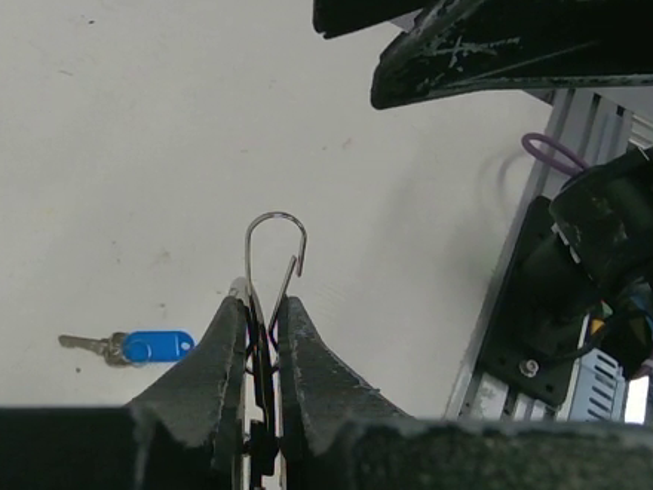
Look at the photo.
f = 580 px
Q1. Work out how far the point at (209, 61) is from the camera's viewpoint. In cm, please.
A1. 55.3

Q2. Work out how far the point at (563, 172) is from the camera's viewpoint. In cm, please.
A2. 60.2

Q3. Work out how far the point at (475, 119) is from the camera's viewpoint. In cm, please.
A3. 61.1

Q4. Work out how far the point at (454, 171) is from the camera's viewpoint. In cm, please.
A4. 56.4

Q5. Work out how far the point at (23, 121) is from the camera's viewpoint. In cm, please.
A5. 45.8

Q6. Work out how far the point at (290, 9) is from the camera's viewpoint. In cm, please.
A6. 62.9

